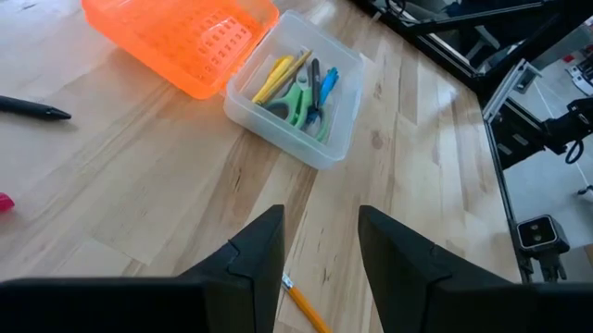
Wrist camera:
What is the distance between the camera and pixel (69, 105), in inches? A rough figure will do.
Looks like 9 in.
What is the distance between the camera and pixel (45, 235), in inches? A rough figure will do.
Looks like 7 in.
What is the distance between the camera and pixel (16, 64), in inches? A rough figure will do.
Looks like 9 in.
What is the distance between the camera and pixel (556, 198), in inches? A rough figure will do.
Looks like 104 in.
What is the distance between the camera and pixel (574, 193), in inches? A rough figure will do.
Looks like 114 in.
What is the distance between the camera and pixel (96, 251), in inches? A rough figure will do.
Looks like 7 in.
